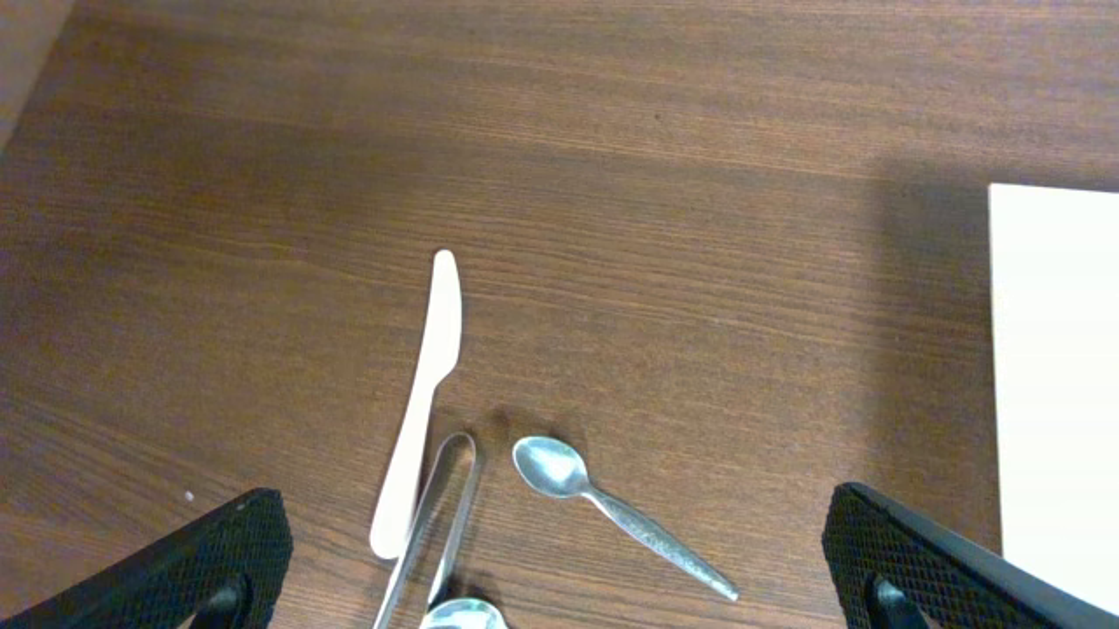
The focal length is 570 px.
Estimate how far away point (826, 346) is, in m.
0.312
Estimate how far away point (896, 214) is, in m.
0.329
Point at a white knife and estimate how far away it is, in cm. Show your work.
Position in the image: (394, 512)
Endpoints: (387, 557), (456, 265)
Size in the image = sqrt((456 - 387)^2 + (557 - 265)^2) = 300 px
Real size: about 17.1 cm
Depth = focal length * real size / size in the image = 570 * 17.1 / 300 = 32.5 cm
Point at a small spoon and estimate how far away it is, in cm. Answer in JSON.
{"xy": [549, 463], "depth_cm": 30.8}
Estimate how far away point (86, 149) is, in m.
0.420
